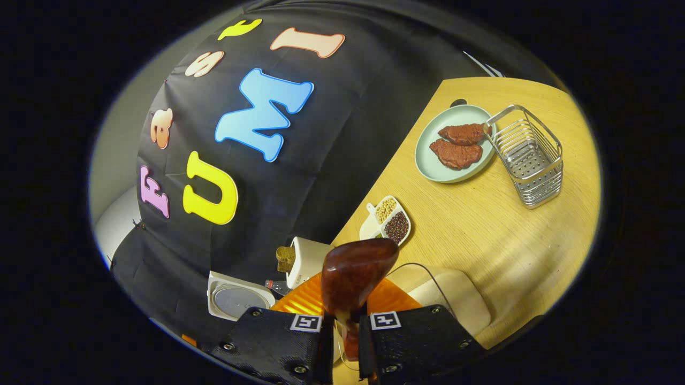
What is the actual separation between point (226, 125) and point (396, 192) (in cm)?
66.7

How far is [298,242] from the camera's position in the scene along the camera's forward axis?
453mm

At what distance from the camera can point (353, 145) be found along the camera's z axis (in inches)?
23.31

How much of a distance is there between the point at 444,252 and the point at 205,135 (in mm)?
873

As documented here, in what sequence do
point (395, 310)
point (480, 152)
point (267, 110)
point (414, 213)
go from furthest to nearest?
point (267, 110) → point (414, 213) → point (480, 152) → point (395, 310)

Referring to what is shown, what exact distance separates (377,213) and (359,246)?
39.6 centimetres

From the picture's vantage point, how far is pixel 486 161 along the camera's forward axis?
20.7 cm

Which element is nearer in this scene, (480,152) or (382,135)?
(480,152)

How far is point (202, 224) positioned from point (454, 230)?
968 mm

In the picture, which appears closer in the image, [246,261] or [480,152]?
[480,152]

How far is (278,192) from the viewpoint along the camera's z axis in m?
0.64

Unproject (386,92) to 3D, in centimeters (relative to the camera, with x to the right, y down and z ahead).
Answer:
(15.1, -42.3, 50.3)

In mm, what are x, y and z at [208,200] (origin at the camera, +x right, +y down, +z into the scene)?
(-595, 23, 589)

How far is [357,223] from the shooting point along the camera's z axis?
0.56m

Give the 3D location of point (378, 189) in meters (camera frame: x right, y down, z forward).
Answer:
(0.110, -0.026, 0.542)

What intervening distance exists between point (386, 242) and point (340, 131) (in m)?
0.57

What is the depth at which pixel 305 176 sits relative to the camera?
623 millimetres

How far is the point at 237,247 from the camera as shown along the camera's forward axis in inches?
27.54

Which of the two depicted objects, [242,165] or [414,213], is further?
[242,165]

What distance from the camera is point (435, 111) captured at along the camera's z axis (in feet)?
1.35

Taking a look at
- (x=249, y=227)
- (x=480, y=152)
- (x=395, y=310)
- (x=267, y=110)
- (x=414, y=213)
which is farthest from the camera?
(x=249, y=227)

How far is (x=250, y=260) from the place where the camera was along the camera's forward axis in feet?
2.42

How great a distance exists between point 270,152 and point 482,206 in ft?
2.10
